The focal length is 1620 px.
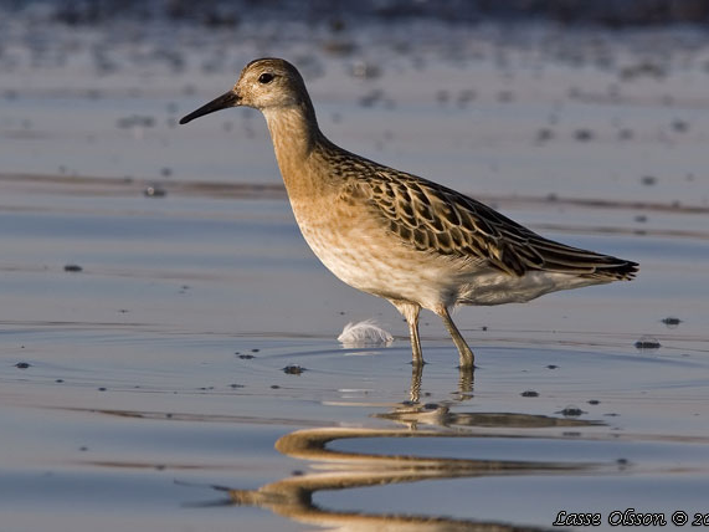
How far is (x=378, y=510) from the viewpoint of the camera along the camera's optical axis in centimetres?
652

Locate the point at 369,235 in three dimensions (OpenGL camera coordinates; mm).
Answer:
(84, 171, -9063)

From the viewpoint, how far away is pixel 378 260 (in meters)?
9.09

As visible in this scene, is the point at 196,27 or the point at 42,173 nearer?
the point at 42,173

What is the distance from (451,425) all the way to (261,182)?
7.13 meters

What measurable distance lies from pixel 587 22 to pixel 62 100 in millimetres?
11304

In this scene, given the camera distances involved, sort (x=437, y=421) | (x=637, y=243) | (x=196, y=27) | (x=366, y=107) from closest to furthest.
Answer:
1. (x=437, y=421)
2. (x=637, y=243)
3. (x=366, y=107)
4. (x=196, y=27)

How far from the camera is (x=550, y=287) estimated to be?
9570mm

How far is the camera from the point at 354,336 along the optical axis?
988 centimetres

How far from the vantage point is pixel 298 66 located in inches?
821

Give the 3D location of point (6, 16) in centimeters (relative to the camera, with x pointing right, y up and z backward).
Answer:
(-523, 375, -2429)

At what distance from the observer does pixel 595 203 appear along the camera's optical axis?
14.0m

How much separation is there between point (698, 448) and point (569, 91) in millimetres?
12624

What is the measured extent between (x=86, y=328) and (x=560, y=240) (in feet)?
14.1

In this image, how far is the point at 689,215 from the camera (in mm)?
13581

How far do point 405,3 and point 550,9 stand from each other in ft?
8.22

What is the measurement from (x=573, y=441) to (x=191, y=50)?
15.7 metres

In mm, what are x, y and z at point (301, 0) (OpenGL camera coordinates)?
(-891, 4421, -26948)

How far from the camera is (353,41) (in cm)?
2377

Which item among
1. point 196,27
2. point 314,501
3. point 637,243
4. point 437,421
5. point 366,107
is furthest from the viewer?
point 196,27

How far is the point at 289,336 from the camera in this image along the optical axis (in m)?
9.91

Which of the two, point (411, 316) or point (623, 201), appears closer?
point (411, 316)
